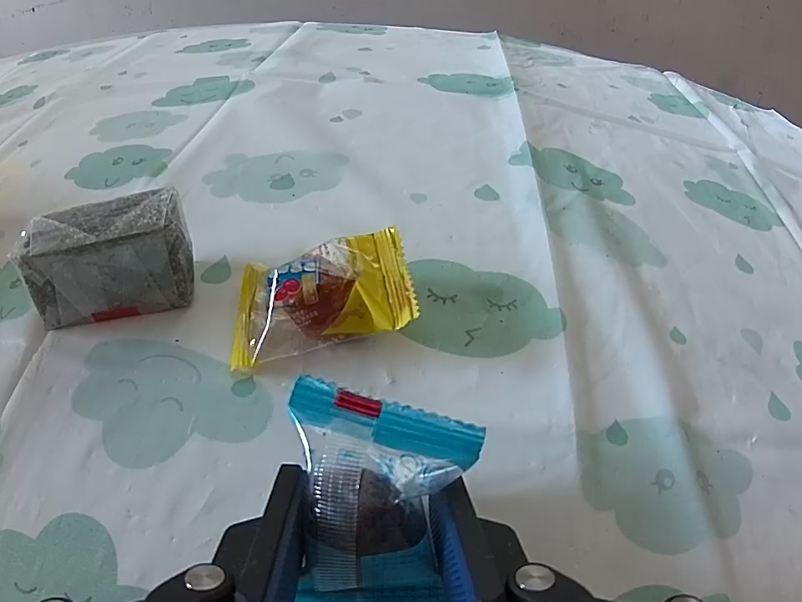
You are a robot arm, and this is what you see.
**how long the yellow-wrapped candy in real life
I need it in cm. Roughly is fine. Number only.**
6

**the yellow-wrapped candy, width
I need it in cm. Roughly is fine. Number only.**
3

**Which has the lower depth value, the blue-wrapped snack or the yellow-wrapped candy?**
blue-wrapped snack

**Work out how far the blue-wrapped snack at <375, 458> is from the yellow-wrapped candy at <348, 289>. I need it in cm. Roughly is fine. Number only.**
6

